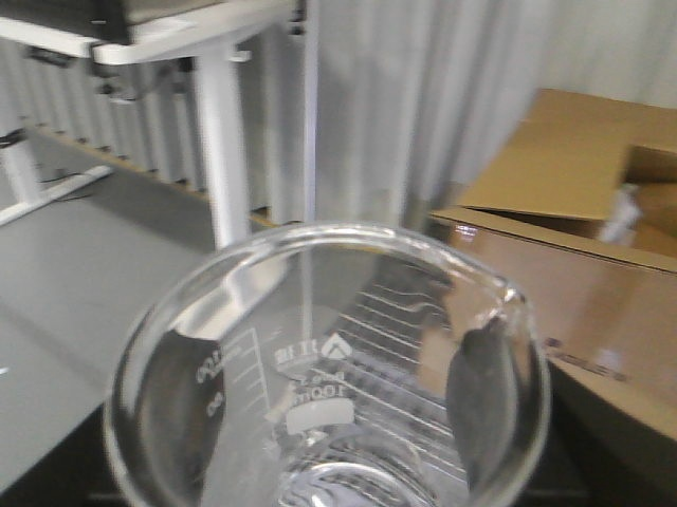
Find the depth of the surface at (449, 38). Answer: Around 131 cm
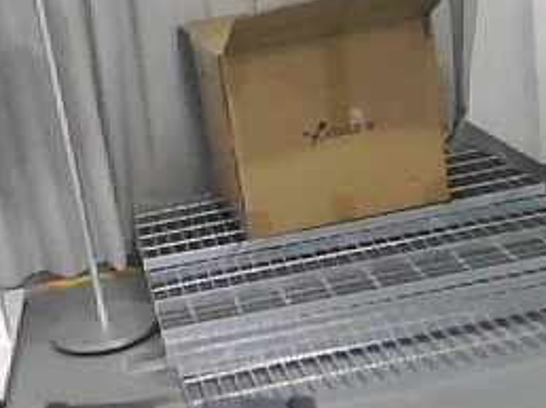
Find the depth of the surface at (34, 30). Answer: Around 274 cm
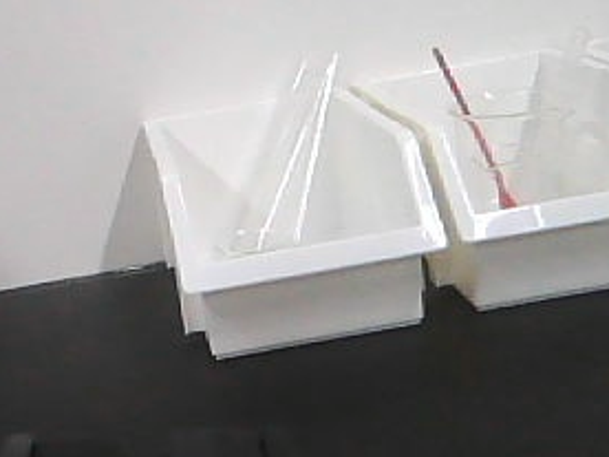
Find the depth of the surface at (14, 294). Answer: Around 81 cm
